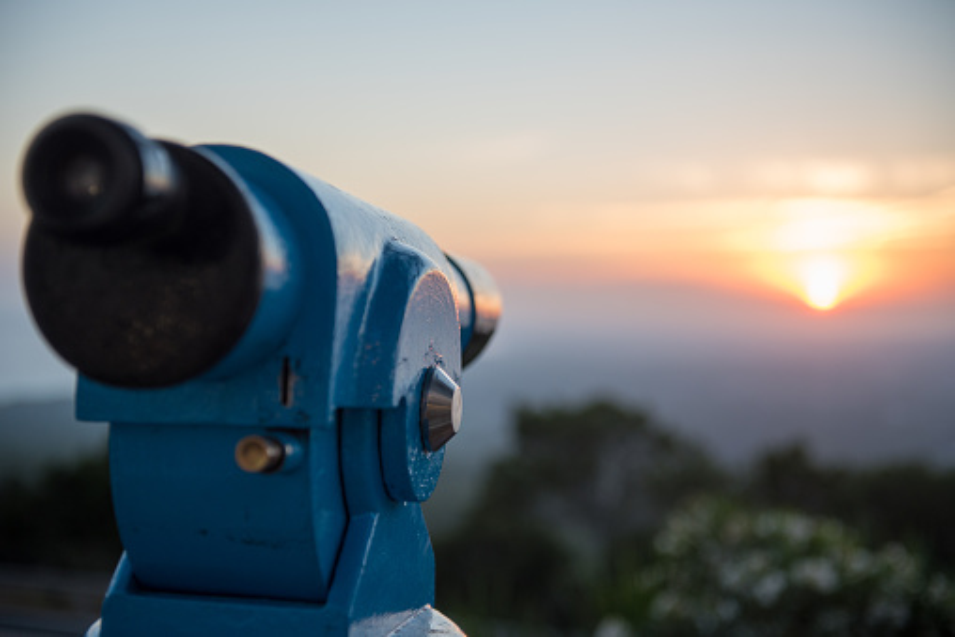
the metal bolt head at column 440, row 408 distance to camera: 80.6 centimetres
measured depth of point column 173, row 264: 65.8 centimetres
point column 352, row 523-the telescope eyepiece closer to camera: the telescope eyepiece
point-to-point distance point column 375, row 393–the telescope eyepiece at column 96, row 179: 20.4 centimetres
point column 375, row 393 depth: 74.1 centimetres
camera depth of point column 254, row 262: 66.0 centimetres
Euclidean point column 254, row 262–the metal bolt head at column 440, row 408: 18.7 centimetres
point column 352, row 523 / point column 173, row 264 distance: 18.5 centimetres
